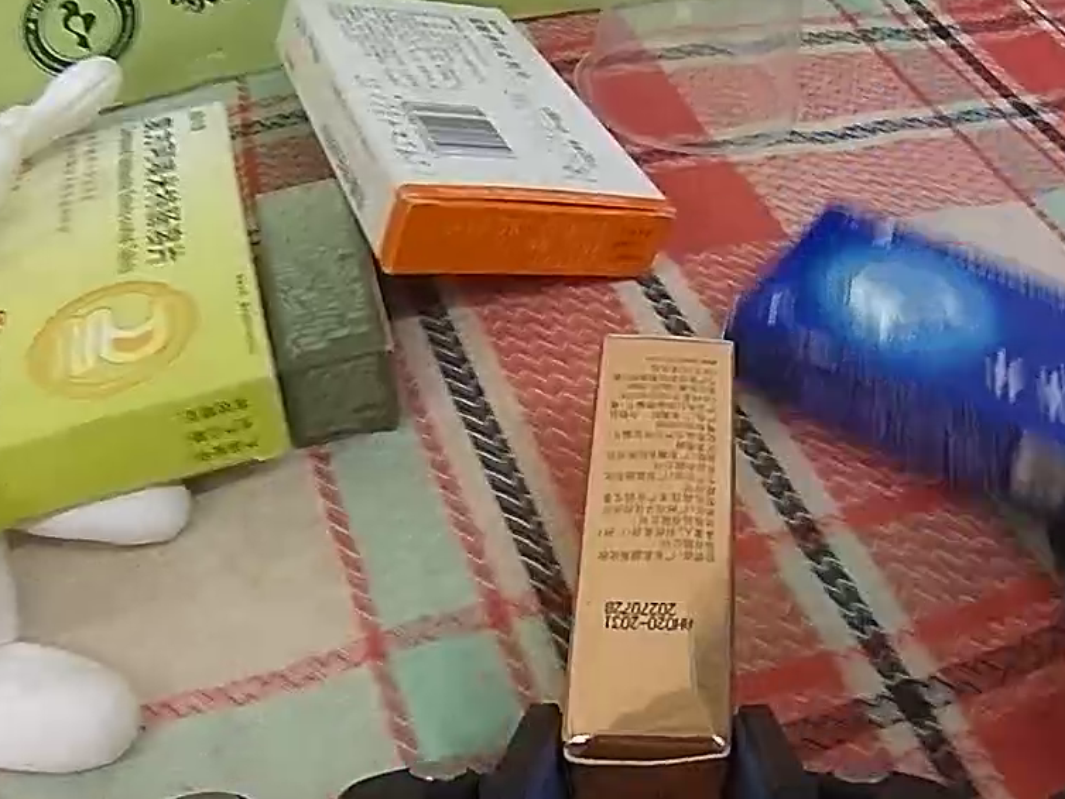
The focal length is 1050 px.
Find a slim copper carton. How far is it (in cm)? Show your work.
Pixel: (646, 706)
Opposite edges: (578, 581), (732, 583)
Apparent size = sqrt((732 - 578)^2 + (583 - 581)^2) = 154 px
Real size ≈ 2.2 cm
Distance from the camera = focal length * real size / apparent size = 1050 * 2.2 / 154 = 15.0 cm
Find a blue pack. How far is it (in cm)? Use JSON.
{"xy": [990, 381], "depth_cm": 19.4}
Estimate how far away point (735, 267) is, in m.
0.251
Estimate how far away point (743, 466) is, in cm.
21.2
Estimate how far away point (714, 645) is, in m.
0.145
